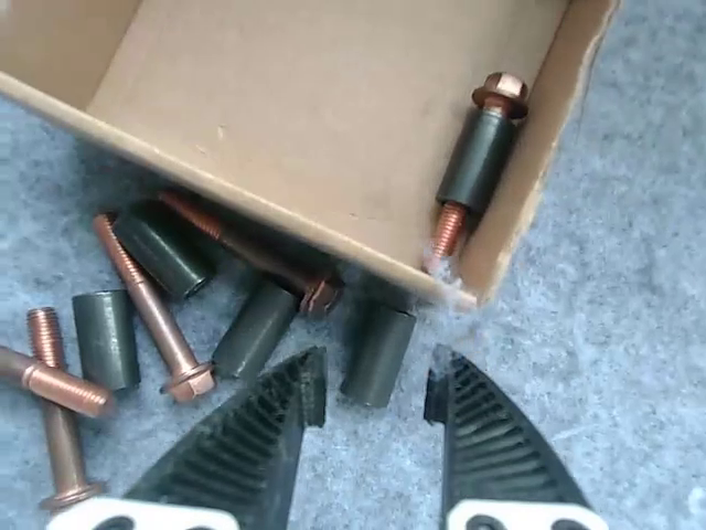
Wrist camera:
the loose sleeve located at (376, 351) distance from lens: 17.3 centimeters
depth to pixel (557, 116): 14.9 centimeters
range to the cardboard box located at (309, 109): 19.1 centimeters
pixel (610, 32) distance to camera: 19.7 centimeters
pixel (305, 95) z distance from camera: 19.1 centimeters
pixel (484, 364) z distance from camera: 18.8 centimeters
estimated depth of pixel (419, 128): 19.2 centimeters
